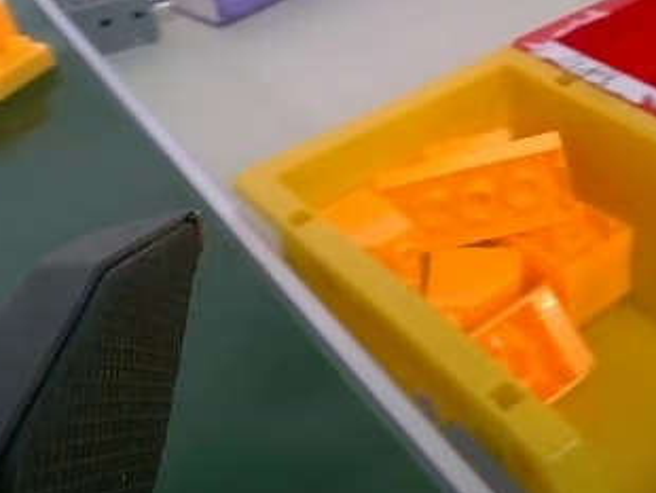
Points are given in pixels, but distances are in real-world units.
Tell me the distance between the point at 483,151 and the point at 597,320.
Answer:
The segment joining the point at 483,151 and the point at 597,320 has a length of 7.3 centimetres.
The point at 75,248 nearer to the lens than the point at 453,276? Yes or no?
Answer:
Yes
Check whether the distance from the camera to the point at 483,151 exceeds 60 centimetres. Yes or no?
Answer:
No
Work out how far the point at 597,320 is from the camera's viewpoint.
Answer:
Measured from the camera, the point at 597,320 is 29.0 centimetres away.
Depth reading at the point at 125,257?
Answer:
The point at 125,257 has a depth from the camera of 8.6 centimetres.
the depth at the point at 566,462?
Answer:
In this image, the depth of the point at 566,462 is roughly 16.7 centimetres.
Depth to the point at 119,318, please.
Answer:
Looking through the camera, the point at 119,318 is about 8.1 centimetres away.
